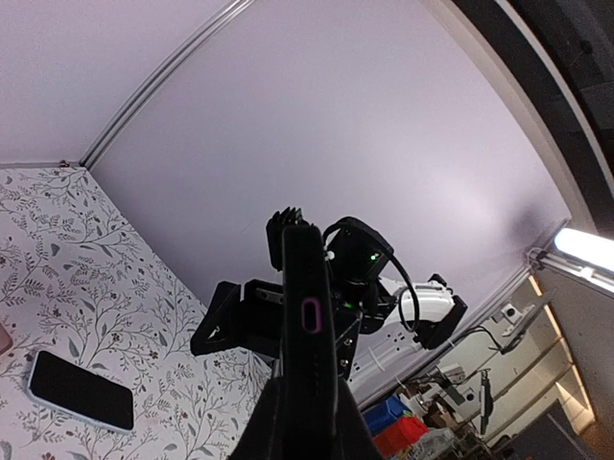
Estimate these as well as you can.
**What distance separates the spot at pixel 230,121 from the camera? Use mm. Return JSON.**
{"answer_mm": 735}

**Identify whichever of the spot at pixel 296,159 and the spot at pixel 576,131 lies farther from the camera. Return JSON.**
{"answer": "spot at pixel 576,131"}

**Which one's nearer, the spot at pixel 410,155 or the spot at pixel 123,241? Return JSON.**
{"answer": "spot at pixel 123,241"}

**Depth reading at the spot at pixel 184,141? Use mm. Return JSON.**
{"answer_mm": 740}

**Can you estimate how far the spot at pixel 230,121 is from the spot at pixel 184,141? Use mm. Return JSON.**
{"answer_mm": 123}

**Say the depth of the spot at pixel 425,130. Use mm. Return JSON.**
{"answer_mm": 742}

